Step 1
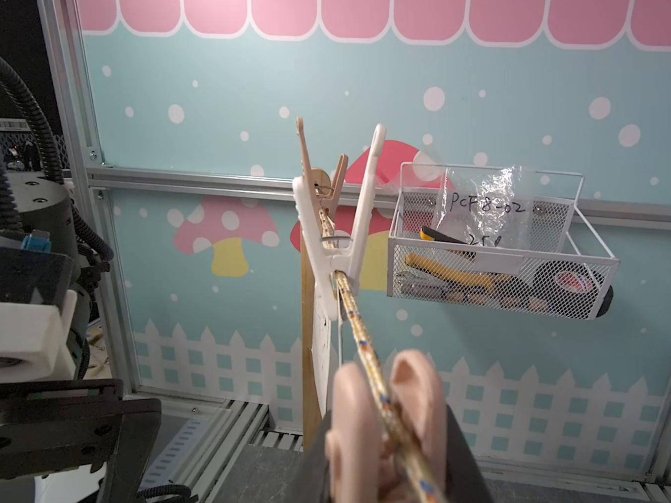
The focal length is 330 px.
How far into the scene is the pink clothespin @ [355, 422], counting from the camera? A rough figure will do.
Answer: around 2 inches
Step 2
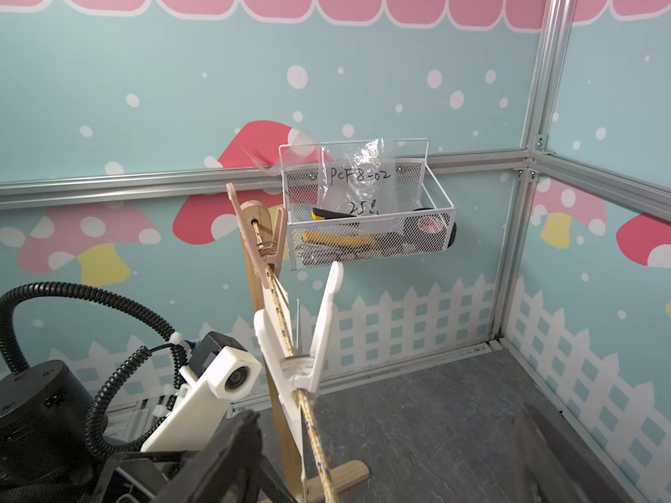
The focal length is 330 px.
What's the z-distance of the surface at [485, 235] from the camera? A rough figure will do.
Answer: around 28 inches
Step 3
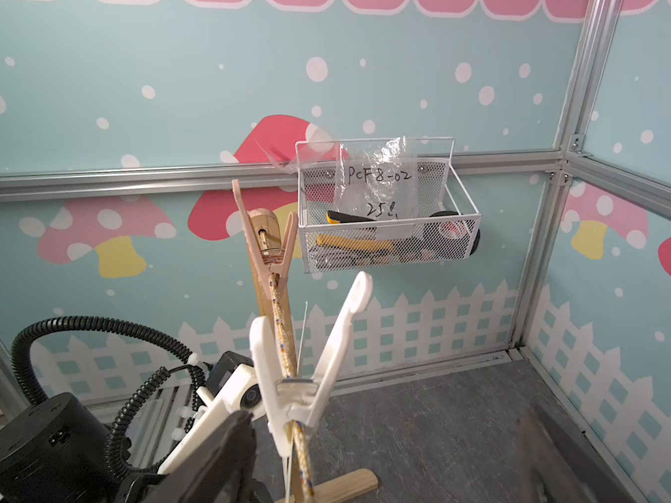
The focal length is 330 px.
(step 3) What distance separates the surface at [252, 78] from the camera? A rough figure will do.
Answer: around 19 inches
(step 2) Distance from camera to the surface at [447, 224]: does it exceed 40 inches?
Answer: nope
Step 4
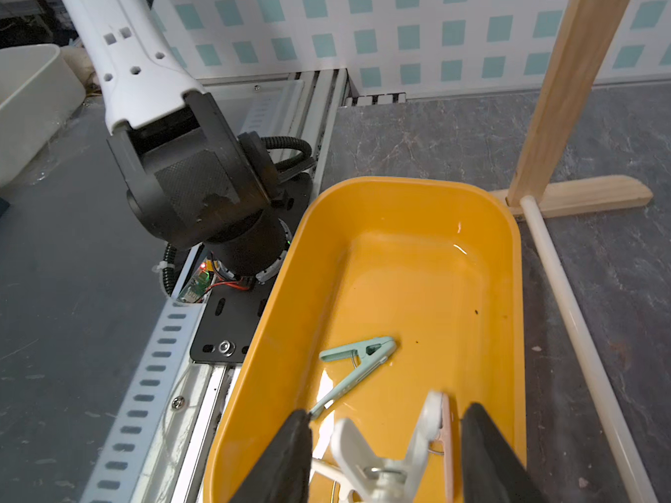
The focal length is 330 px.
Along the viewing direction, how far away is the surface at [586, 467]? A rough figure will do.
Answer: around 8 inches
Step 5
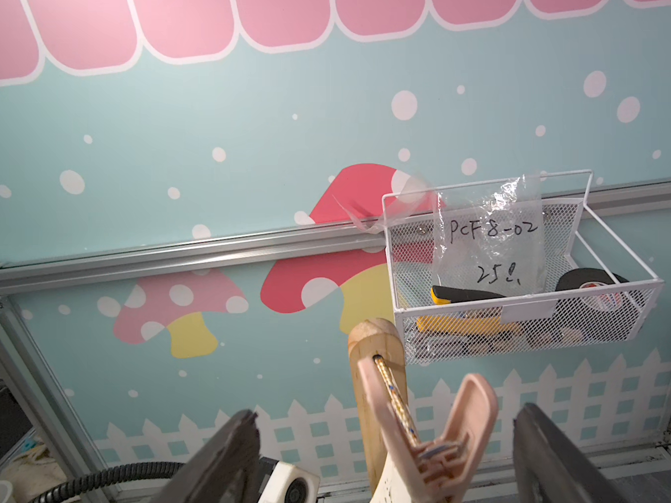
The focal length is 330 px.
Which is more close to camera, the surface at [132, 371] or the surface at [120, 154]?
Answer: the surface at [120, 154]
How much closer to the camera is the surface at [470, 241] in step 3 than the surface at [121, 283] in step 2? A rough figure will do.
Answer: 6 inches
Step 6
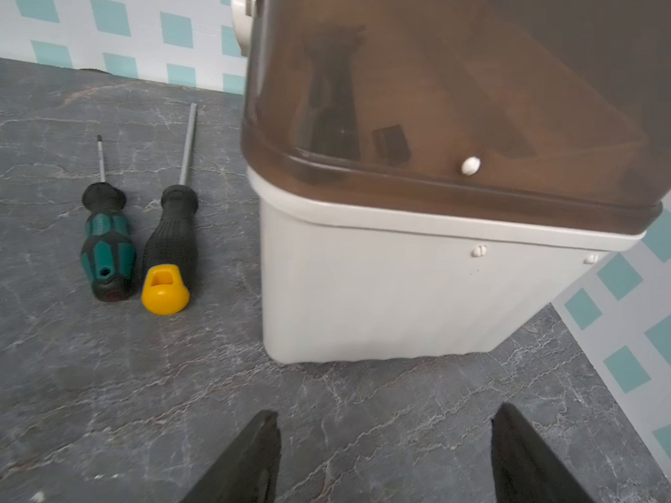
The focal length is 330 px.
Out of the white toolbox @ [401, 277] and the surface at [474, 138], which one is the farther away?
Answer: the white toolbox @ [401, 277]
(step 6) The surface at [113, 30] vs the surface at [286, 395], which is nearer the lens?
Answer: the surface at [286, 395]
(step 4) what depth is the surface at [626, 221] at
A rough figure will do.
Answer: around 11 inches
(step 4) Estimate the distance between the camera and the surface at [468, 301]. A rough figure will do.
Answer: around 10 inches
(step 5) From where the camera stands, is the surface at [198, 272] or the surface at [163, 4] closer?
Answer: the surface at [163, 4]
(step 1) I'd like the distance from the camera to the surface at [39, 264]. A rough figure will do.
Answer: around 6 inches
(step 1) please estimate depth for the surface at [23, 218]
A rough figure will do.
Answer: around 8 inches
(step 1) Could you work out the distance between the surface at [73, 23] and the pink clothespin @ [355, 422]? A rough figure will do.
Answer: around 29 inches
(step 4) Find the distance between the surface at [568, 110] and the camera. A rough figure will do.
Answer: around 8 inches
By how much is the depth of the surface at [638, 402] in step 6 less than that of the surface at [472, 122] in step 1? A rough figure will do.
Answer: 8 inches
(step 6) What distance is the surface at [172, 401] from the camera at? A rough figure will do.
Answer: around 8 inches
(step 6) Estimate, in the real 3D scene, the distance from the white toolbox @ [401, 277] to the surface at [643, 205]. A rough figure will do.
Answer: around 4 inches
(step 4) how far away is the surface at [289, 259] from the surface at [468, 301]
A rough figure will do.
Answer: around 6 inches
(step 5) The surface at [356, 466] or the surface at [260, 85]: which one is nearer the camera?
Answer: the surface at [260, 85]
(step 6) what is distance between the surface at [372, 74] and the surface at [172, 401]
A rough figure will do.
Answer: around 7 inches
